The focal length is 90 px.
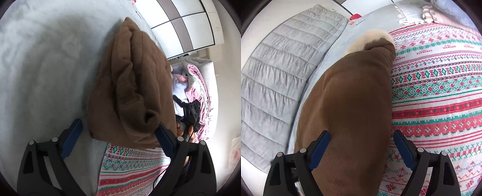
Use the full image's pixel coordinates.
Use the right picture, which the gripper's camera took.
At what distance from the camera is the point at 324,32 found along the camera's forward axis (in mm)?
626

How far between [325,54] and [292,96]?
0.41 metres

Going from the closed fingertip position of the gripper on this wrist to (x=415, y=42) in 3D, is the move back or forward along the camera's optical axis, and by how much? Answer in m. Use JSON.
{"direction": "forward", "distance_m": 0.033}

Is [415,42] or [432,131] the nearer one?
[432,131]

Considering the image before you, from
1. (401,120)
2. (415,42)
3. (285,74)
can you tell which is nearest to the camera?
(401,120)

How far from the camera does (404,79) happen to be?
154mm

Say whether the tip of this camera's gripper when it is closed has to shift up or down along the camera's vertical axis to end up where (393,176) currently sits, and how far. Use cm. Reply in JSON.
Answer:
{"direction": "down", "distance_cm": 6.7}

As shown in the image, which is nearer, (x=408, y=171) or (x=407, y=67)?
(x=408, y=171)

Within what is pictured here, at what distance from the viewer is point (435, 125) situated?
0.314 feet

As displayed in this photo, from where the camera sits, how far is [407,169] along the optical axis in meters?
0.09

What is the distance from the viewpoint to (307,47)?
51.6cm

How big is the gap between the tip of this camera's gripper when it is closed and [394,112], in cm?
5.9

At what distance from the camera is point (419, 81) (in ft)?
0.43

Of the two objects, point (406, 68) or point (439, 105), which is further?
point (406, 68)

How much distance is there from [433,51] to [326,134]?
0.24 metres

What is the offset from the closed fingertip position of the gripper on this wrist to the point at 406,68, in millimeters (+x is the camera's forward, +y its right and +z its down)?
(28, 86, -109)

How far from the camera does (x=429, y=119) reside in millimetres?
104

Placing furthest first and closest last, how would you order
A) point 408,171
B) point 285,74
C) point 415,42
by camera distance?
1. point 285,74
2. point 415,42
3. point 408,171

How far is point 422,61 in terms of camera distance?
13.8cm

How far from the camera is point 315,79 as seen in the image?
0.48 m

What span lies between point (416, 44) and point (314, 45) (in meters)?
0.73

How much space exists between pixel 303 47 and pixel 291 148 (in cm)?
68.2

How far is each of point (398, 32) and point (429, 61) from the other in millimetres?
177

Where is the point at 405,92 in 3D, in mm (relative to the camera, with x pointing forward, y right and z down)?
(145, 73, -22)

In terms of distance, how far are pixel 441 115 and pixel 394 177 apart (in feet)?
0.36

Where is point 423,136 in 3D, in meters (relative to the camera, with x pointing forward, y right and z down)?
(0.102, 0.083, 0.043)

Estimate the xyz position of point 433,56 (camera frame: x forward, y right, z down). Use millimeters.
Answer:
(122, 139, -94)
